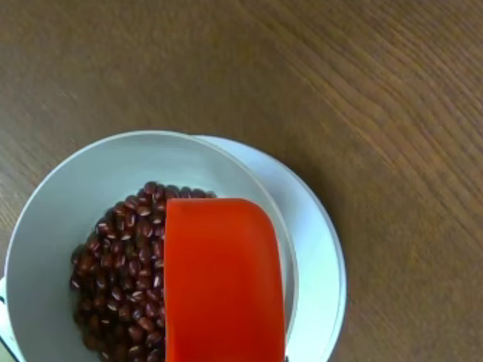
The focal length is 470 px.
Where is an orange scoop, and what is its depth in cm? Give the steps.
Pixel: (224, 285)
Opposite edges: (166, 305), (282, 304)
Size in the image = √((282 - 166)² + (305 - 304)²) = 116 px
Real size ≈ 2.8 cm
Distance = focal length × real size / size in the image = 470 × 2.8 / 116 = 11.3 cm
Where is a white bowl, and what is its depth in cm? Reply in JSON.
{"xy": [134, 158], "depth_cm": 20.4}
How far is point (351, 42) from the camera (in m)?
0.25
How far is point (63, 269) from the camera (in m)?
0.23
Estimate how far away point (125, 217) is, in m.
0.23
